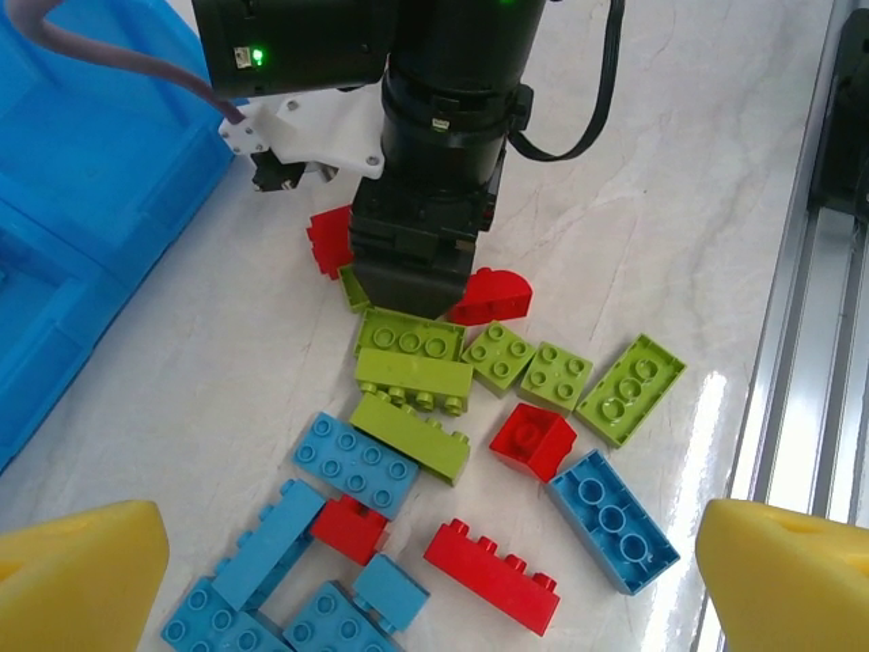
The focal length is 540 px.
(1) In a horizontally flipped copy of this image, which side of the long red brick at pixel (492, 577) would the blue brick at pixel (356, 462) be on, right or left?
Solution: Right.
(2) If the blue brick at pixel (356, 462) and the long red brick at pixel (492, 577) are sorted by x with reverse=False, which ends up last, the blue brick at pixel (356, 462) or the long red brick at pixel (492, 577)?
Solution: The long red brick.
